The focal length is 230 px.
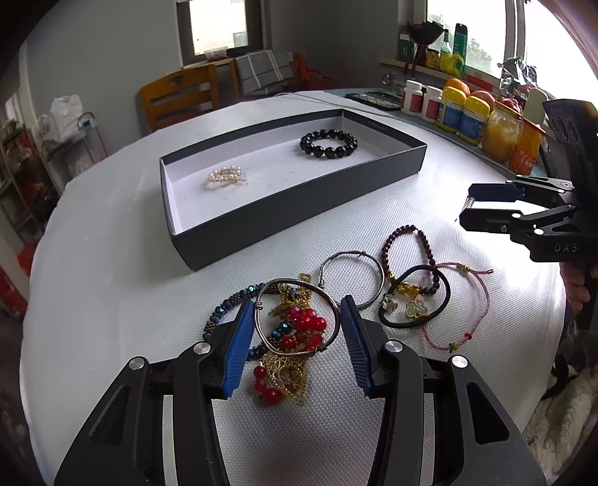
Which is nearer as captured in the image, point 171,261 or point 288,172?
point 171,261

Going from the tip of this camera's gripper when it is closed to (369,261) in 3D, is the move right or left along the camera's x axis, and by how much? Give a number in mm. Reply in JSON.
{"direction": "right", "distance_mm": 55}

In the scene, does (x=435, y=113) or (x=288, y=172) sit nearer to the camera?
(x=288, y=172)

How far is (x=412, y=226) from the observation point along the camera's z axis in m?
0.193

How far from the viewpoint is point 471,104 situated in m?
0.318

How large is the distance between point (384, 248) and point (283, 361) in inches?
4.60

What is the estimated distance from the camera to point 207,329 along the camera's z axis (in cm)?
13.4

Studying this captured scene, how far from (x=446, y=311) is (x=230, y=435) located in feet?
0.545

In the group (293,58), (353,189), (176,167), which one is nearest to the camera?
(353,189)

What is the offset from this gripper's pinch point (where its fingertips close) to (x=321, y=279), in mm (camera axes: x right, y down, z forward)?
(16, -12, 30)

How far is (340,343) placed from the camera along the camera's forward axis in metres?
0.133

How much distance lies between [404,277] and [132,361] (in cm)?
16.6

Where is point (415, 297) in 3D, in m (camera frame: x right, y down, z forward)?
(0.083, 0.035, 0.146)

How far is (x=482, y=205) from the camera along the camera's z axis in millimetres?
216

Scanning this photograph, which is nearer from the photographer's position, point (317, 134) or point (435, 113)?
point (317, 134)

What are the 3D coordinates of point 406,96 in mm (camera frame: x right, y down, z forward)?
(268, -375, 438)

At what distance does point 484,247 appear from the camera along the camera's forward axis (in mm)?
179

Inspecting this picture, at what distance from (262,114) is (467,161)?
1.402ft

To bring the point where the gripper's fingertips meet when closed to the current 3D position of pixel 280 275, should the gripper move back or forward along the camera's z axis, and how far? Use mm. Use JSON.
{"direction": "forward", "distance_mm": 39}

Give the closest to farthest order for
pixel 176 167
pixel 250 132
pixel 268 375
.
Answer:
1. pixel 268 375
2. pixel 176 167
3. pixel 250 132

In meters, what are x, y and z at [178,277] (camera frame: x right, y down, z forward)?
(-0.099, 0.025, 0.169)

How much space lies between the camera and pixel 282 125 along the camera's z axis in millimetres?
303

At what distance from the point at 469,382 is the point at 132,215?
1.077 feet

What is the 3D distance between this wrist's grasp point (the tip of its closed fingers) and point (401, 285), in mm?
77

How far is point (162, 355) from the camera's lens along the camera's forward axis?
126 millimetres

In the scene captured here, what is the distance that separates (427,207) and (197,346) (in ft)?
0.793

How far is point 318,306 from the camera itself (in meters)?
0.152
